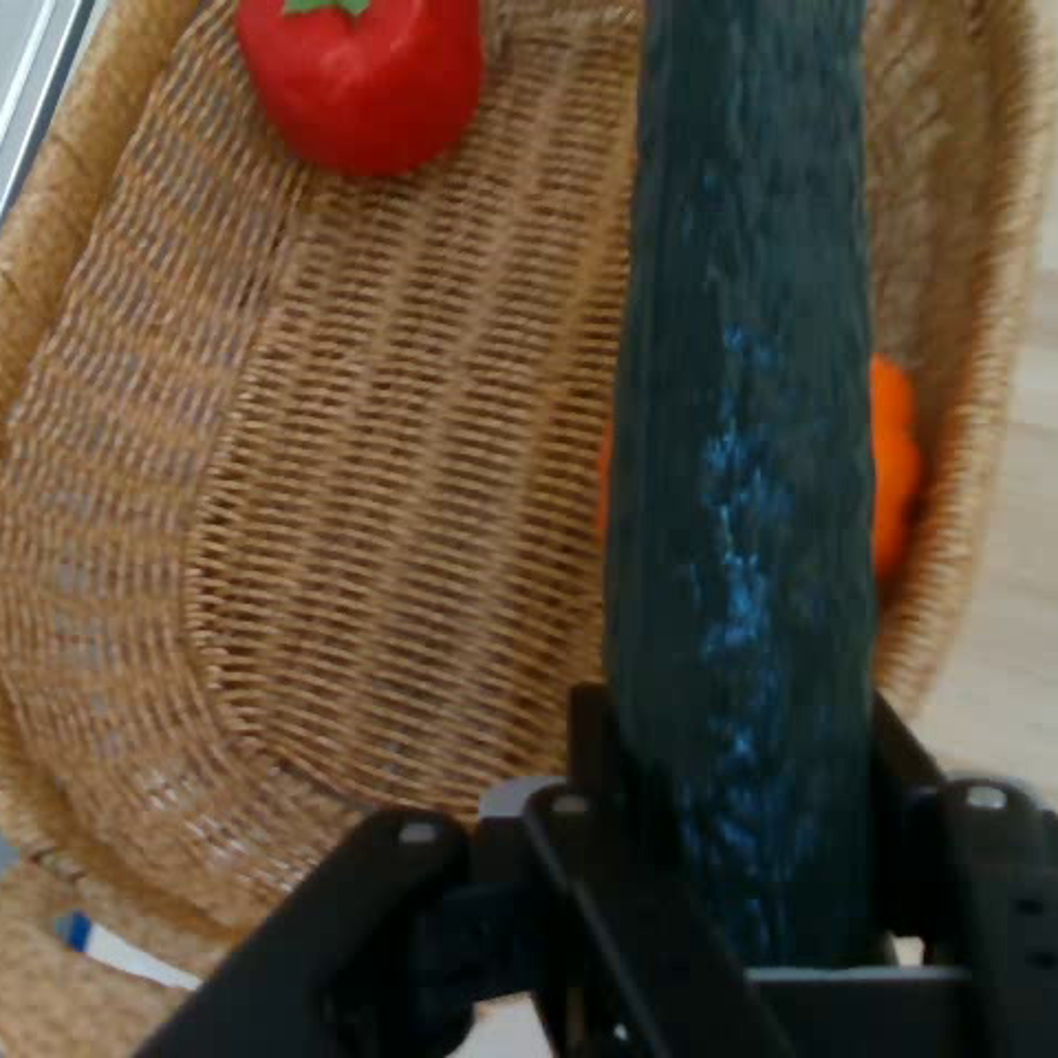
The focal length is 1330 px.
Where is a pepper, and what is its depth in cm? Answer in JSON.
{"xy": [362, 76], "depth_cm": 38.9}
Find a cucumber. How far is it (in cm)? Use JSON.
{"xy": [743, 488], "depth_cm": 14.2}
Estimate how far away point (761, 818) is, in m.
0.14
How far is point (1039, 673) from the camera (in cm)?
34.2
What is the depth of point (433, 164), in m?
0.43
